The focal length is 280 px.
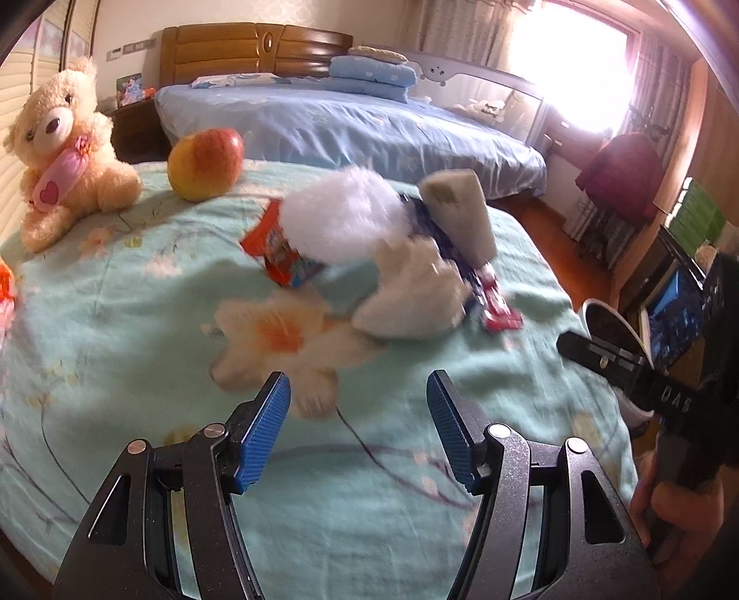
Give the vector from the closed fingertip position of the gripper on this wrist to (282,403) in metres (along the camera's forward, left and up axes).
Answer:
(-0.021, 0.029, -0.006)

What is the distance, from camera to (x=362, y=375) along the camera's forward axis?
16.5cm

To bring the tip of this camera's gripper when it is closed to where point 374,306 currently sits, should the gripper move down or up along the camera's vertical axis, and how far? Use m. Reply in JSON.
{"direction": "up", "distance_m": 0.033}

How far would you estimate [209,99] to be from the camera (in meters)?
0.609

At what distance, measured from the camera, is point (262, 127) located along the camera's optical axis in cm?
40.2

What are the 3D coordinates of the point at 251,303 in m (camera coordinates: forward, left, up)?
(0.188, 0.072, 0.000)

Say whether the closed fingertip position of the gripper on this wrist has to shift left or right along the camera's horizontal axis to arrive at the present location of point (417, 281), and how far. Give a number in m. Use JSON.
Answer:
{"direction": "right", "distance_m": 0.035}

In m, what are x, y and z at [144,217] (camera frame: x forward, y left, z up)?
(0.239, 0.231, 0.094)

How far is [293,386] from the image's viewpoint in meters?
0.153

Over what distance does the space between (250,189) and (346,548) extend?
343mm

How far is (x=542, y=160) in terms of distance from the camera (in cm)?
127.4

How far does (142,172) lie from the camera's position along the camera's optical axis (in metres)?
0.312

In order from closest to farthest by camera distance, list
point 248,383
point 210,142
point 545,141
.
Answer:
point 248,383 → point 210,142 → point 545,141

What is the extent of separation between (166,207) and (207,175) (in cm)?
6.4

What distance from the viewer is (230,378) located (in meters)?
0.148

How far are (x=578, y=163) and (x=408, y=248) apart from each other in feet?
8.714

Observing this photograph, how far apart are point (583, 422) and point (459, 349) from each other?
128 millimetres

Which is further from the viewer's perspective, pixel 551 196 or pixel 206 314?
pixel 551 196

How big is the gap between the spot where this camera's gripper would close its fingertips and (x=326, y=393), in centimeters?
3.2

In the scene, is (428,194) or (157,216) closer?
(428,194)

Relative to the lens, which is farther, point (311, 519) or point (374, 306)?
point (374, 306)

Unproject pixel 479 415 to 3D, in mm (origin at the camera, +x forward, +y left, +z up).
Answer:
(83, -41, -37)

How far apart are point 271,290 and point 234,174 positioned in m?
0.170

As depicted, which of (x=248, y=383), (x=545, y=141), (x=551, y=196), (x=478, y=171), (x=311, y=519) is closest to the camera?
(x=311, y=519)

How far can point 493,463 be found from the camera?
0.213ft

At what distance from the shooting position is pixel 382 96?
1383mm

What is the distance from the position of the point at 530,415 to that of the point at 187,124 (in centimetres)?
95.3
